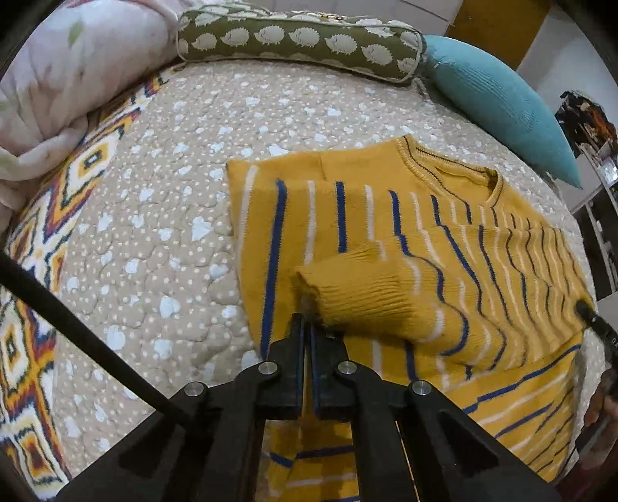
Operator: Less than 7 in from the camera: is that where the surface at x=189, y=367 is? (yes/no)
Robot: Yes
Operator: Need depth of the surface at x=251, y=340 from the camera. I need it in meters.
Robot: 0.130 m
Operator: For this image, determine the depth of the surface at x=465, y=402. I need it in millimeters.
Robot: 110 mm
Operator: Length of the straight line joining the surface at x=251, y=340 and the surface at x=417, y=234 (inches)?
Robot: 5.0 in
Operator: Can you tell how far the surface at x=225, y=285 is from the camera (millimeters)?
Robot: 141 mm
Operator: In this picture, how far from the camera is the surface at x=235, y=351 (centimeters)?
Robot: 12.6 cm
